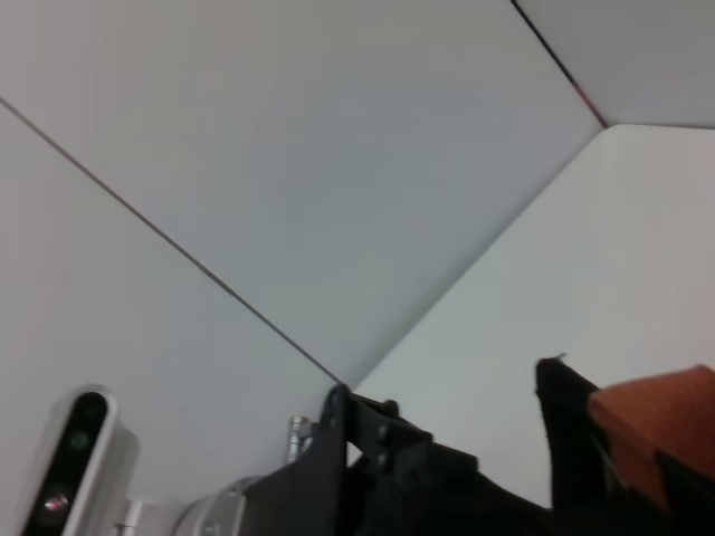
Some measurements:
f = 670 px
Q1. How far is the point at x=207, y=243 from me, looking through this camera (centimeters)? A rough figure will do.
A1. 64cm

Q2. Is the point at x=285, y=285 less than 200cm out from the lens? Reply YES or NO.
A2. YES

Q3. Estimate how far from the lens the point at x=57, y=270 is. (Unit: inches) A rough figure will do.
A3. 24in

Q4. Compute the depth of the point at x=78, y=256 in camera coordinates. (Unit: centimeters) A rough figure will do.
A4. 61cm

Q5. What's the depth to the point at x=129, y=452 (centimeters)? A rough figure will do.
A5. 32cm

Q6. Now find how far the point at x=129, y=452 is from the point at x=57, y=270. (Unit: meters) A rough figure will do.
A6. 0.34m

